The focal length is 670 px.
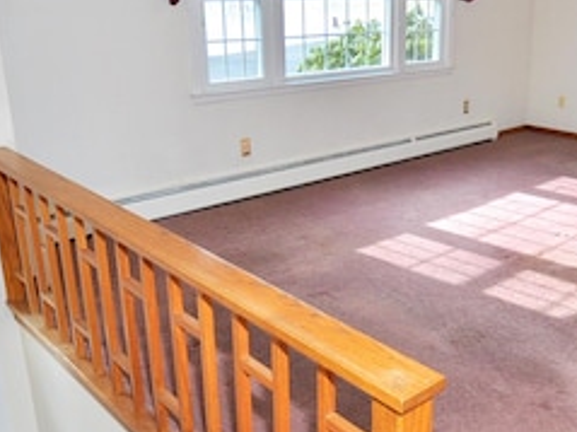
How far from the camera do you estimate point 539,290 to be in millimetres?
3148

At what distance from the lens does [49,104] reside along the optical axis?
12.4 feet

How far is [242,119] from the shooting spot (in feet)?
14.9

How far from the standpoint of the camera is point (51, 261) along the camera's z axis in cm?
280

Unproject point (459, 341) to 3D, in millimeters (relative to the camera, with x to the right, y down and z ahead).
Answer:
(736, 524, 2758)

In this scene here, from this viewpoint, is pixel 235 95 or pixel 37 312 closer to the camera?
pixel 37 312

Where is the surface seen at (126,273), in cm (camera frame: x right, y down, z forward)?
(-48, 17, 215)

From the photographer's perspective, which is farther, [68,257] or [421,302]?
[421,302]

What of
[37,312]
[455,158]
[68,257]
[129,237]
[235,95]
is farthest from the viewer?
[455,158]

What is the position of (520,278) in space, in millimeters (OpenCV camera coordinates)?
(1199, 317, 3292)

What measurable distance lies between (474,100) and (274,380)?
4.94 metres

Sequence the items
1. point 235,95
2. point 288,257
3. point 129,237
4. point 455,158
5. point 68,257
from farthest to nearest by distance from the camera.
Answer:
point 455,158, point 235,95, point 288,257, point 68,257, point 129,237

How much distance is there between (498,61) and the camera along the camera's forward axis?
6.02m

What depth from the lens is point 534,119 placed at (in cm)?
644

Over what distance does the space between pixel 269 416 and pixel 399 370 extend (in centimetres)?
121

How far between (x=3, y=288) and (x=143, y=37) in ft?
5.37

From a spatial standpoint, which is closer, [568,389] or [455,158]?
[568,389]

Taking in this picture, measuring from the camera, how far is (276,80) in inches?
181

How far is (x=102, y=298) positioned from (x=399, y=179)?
122 inches

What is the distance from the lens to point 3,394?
333 cm

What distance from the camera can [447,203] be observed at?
446cm

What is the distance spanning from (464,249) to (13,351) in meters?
2.31

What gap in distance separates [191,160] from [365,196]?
121 centimetres
